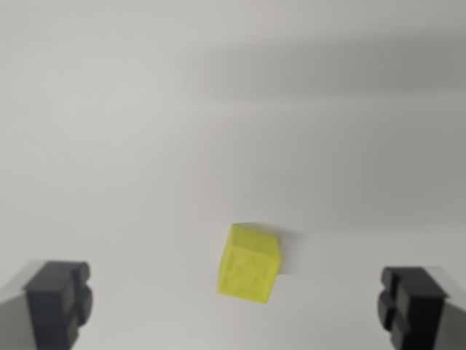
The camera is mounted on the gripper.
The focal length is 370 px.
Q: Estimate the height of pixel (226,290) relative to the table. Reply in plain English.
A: Measured up from the table, pixel (226,290) is at 2.2 inches.
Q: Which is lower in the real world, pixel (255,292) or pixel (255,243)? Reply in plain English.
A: Of pixel (255,292) and pixel (255,243), pixel (255,243) is lower.
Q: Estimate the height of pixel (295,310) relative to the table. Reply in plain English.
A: Pixel (295,310) is 0.0 inches above the table.
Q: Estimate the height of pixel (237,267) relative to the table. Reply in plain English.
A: Measured up from the table, pixel (237,267) is at 2.1 inches.
